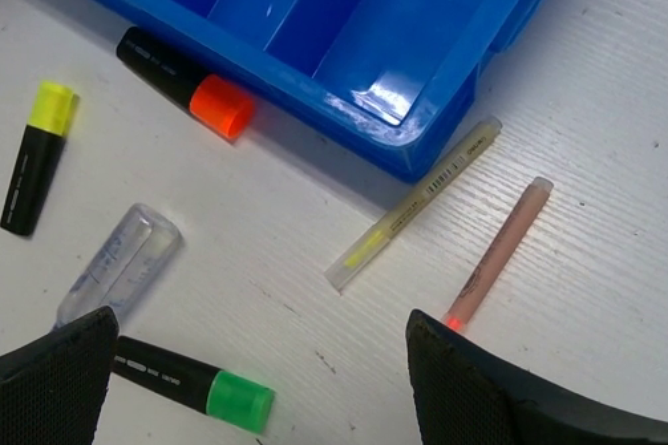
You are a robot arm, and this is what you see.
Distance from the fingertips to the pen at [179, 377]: 7 in.
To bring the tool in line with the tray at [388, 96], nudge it right.
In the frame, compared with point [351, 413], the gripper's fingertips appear higher.
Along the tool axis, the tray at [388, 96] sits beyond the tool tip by 7 in.
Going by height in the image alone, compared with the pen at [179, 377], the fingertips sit higher.
